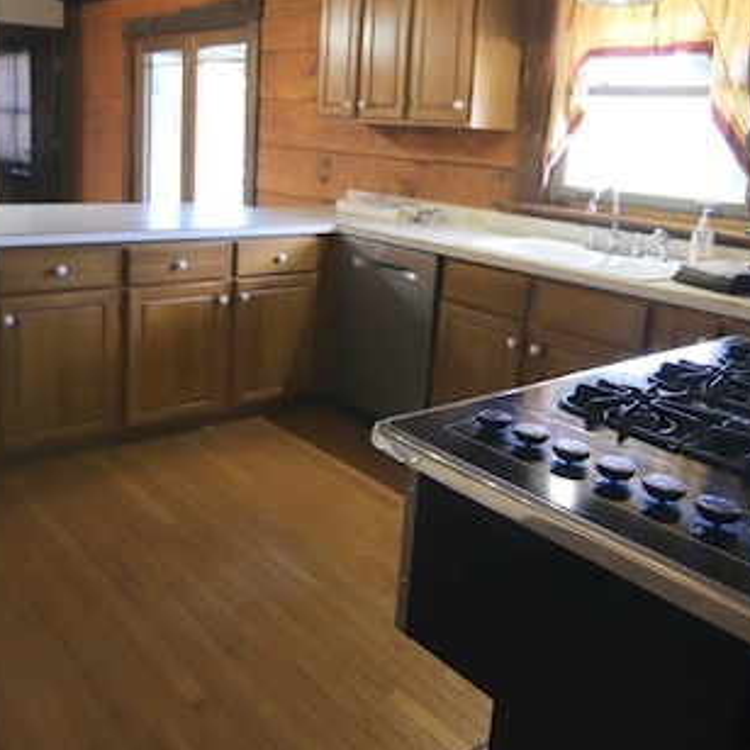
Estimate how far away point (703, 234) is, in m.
2.852
